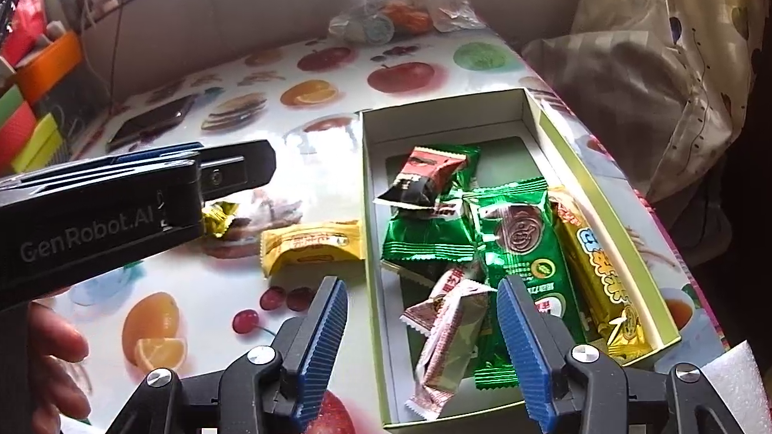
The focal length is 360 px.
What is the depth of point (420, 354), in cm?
18.4
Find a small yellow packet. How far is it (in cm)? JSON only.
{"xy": [318, 242], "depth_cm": 22.6}
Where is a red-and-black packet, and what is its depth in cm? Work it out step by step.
Position in the image: (425, 176)
Edge pixels: (404, 165), (441, 193)
Apparent span = √((441 - 404)² + (193 - 165)²) = 46 px
Physical span ≈ 3.0 cm
Distance from the camera = focal length × physical span / apparent span = 360 × 3.0 / 46 = 23.5 cm
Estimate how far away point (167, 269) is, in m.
0.242
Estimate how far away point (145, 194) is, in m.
0.062
